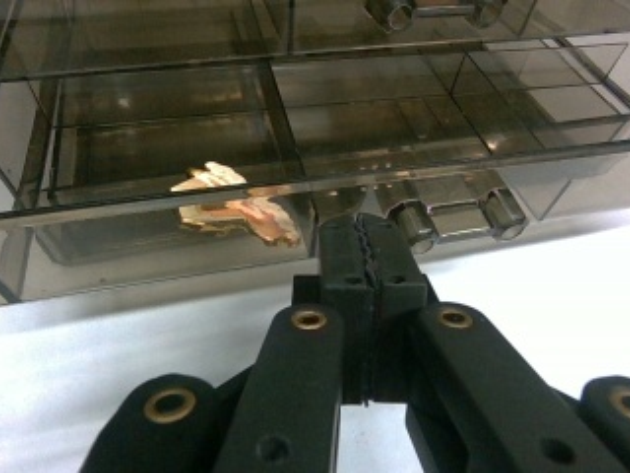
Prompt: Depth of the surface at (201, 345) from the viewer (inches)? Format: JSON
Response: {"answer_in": 5}

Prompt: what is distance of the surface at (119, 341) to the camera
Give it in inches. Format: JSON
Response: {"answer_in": 5}

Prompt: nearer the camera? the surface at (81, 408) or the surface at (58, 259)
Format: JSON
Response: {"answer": "surface at (58, 259)"}

